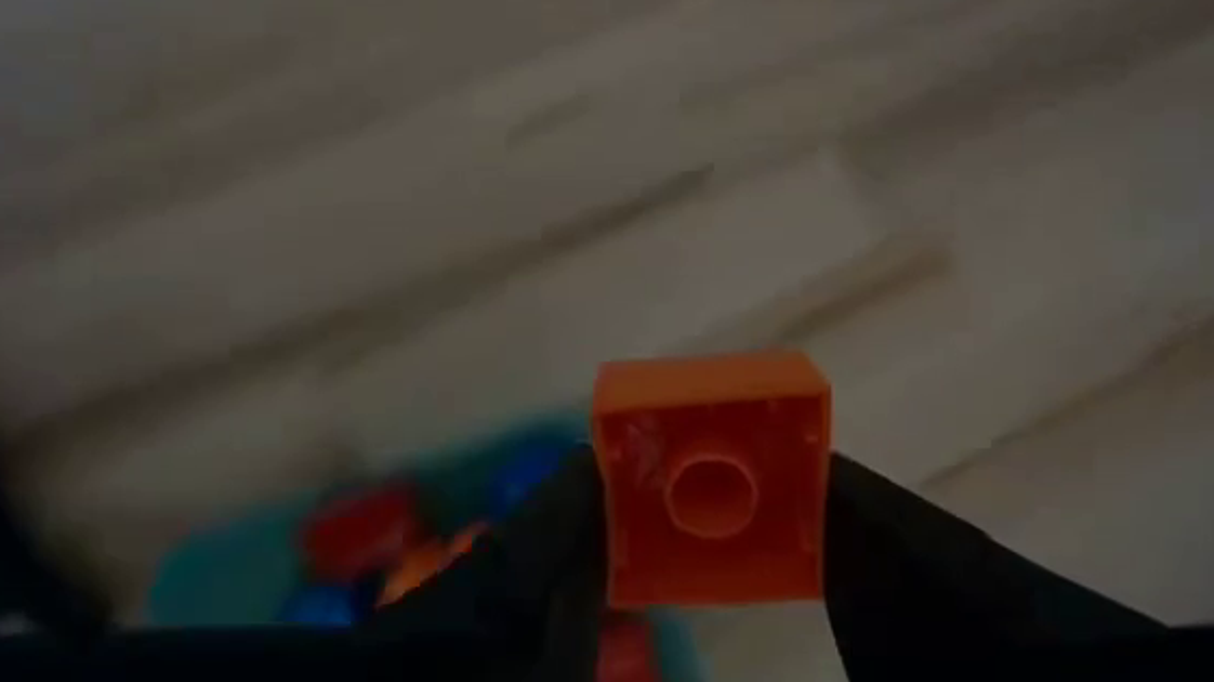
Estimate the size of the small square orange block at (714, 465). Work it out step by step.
Actual size ≈ 3.3 cm
Edges: (708, 359), (722, 603)
Apparent size = sqrt((722 - 708)^2 + (603 - 359)^2) = 244 px
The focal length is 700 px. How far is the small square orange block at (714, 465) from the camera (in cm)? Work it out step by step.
Depth = focal length * actual size / apparent size = 700 * 3.3 / 244 = 9.5 cm
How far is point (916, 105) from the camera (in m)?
0.271
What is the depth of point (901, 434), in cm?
27.6
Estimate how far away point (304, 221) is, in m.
0.235
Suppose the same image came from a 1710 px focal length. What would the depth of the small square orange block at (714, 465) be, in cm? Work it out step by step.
Depth = focal length * actual size / apparent size = 1710 * 3.3 / 244 = 23.1 cm
